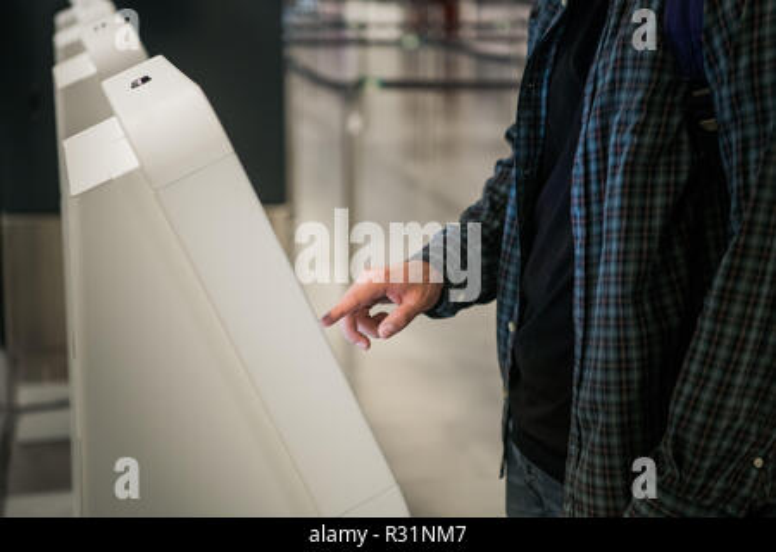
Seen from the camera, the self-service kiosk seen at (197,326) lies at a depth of 2.2 meters.
